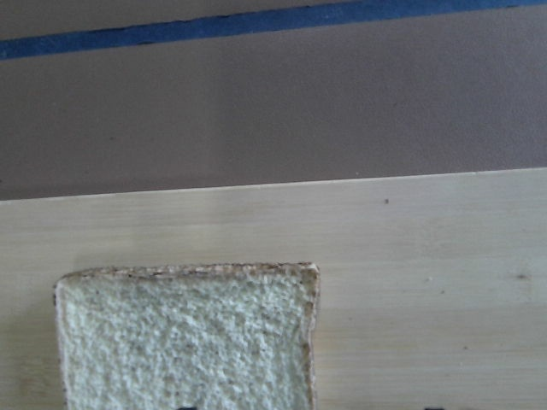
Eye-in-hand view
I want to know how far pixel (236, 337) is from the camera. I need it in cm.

16.1 centimeters

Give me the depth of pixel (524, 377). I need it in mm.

159 millimeters

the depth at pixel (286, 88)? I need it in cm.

18.5 centimeters

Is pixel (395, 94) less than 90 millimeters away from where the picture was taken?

no

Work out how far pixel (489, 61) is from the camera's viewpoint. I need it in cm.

17.6 centimeters

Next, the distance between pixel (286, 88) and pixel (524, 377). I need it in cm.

15.9 centimeters

